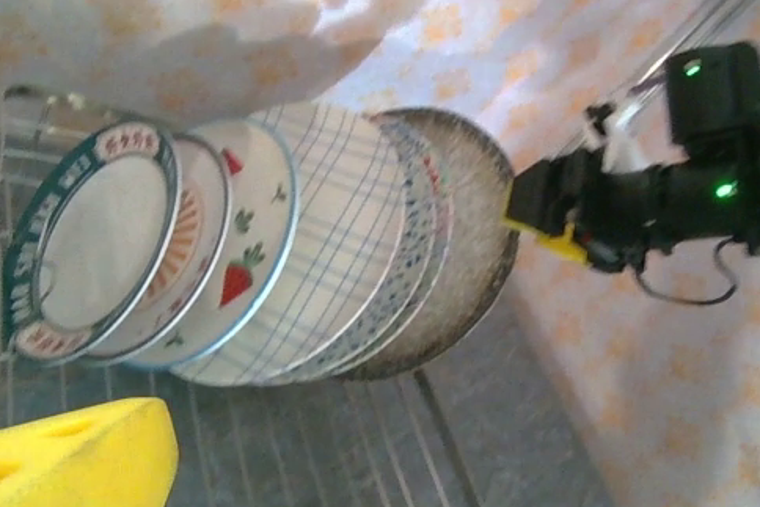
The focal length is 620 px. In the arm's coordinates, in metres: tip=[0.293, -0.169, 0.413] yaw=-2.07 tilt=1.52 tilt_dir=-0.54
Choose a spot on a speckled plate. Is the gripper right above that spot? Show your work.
Speckled plate: pixel (377, 324)
Going straight down, the gripper lands: below the image
Offset right in the image: about 0.089 m
Offset up in the image: about 0.289 m
Image right, in the arm's axes = (cos(yaw), sin(yaw)) = (cos(-2.07), sin(-2.07)) = (-0.479, -0.878)
Image up, in the arm's axes = (-sin(yaw), cos(yaw)) = (0.878, -0.479)
Move = offset right * image right + offset up * image up = 0.089 * (-0.479, -0.878) + 0.289 * (0.878, -0.479) = (0.211, -0.217) m
Goal = tip + move = (0.293, -0.169) + (0.211, -0.217) = (0.504, -0.386) m
Length of the move = sqrt(0.211^2 + (-0.217)^2) = 0.303 m
Lined up (within 0.02 m)? 0.303 >= 0.02, so no
